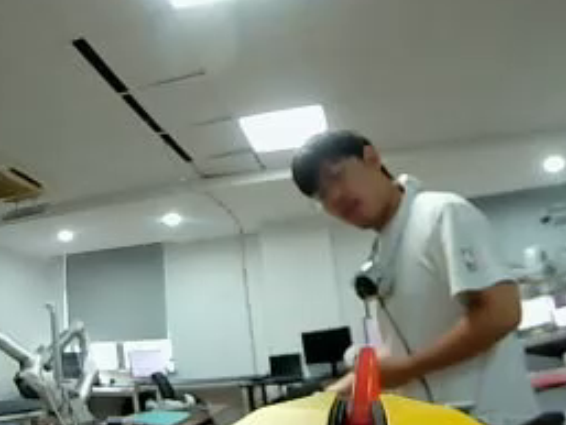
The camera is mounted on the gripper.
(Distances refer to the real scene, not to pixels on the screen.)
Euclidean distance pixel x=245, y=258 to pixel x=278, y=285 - 0.54 m
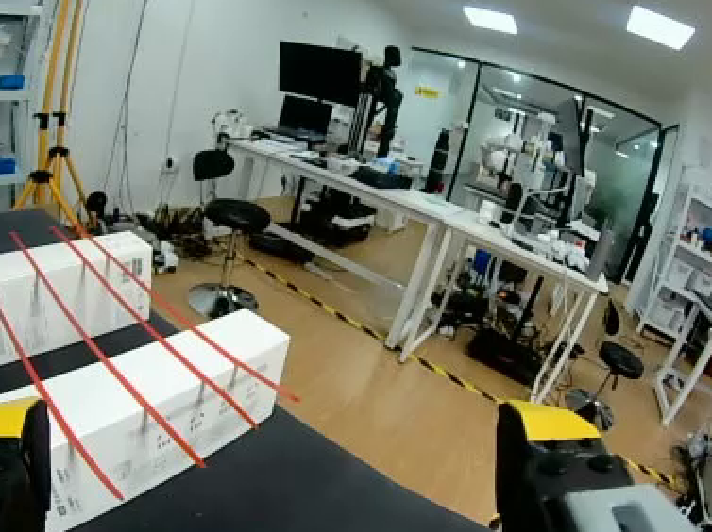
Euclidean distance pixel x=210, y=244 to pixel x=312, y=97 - 1.23 m
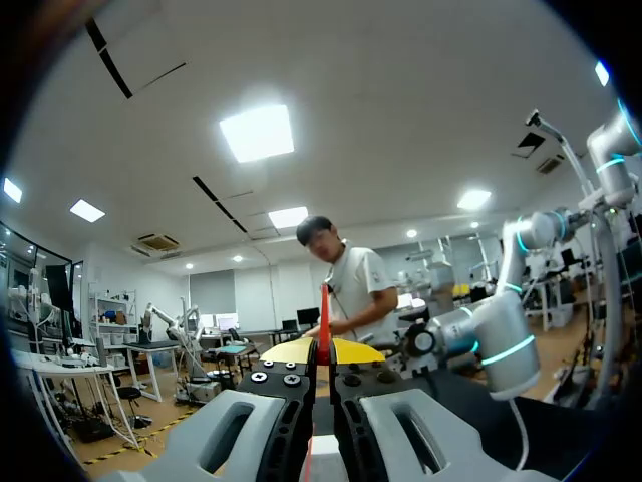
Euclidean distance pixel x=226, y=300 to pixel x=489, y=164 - 6.61 m
